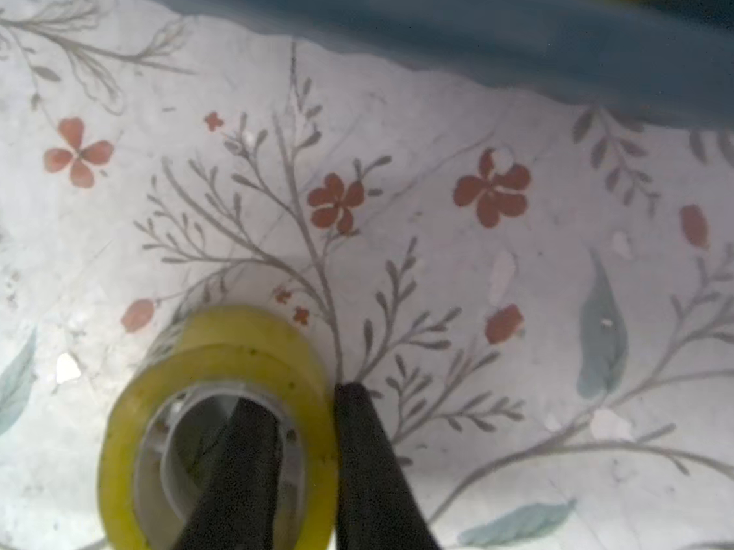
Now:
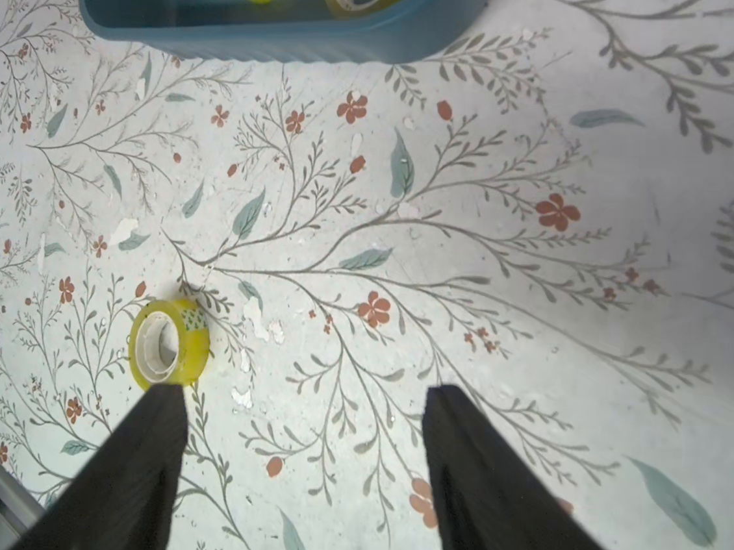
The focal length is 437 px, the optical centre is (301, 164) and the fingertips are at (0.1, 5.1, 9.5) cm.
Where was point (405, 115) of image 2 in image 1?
[615, 225]
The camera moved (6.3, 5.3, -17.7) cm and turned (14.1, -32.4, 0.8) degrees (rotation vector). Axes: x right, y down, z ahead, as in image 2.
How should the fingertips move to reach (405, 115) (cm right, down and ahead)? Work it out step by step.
Match in image 1: (615, 225)
Lens distortion: small
Without the rotation = (615, 225) rotated by (-14.1, 32.4, -0.8) degrees = (1527, 494)
Disparity in x = 1527 − 405 = 1122 px
Pixels from centre = 1527 − 301 = 1226 px
Depth = (focal length × move right − pixels from centre × move ahead) / disparity = (437 × 6.3 − 1226 × (-17.7)) / 1122 = (2753.1 − (-21700.2)) / 1122 = 24453.3 / 1122 = 21.8 cm
Right of the camera = (x − centre x) × depth / focal length = (405 − 301) × 21.8 / 437 = 5.2 cm
Down from the camera = (y − centre y) × depth / focal length = (115 − 164) × 21.8 / 437 = -2.4 cm
From the fingertips = (right, down, depth) − fingertips = (5.2, -2.4, 21.8) − (0.1, 5.1, 9.5) = (5.1, -7.5, 12.3) cm
Between the fingers? no
